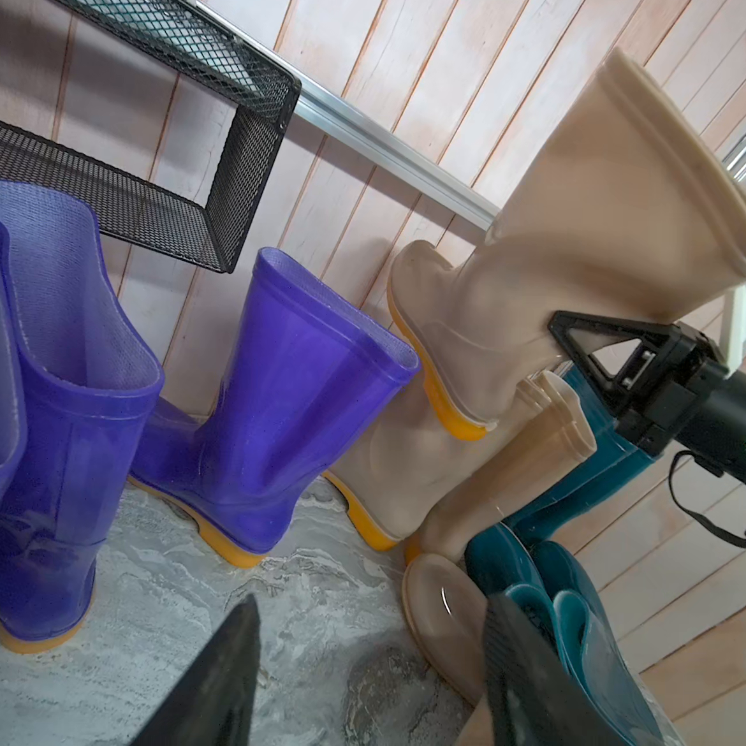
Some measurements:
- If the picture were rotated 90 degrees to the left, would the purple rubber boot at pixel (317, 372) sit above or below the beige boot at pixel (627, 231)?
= below
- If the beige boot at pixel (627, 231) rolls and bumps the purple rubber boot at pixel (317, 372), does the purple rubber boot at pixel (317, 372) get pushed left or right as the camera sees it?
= left
